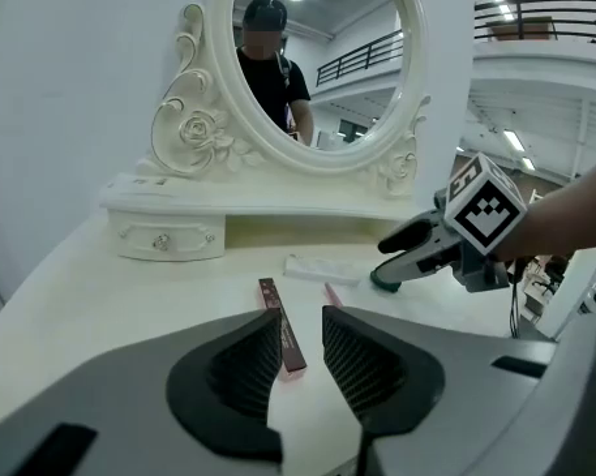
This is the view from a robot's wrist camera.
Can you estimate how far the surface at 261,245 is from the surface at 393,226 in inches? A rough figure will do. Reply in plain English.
The straight-line distance between the surface at 393,226 and the surface at 261,245 is 13 inches.
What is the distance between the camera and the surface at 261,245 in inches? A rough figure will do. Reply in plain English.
The surface at 261,245 lies at roughly 15 inches from the camera.
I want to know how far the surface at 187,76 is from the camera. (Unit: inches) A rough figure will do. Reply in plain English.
Along the camera's viewing axis, the surface at 187,76 is 10 inches out.
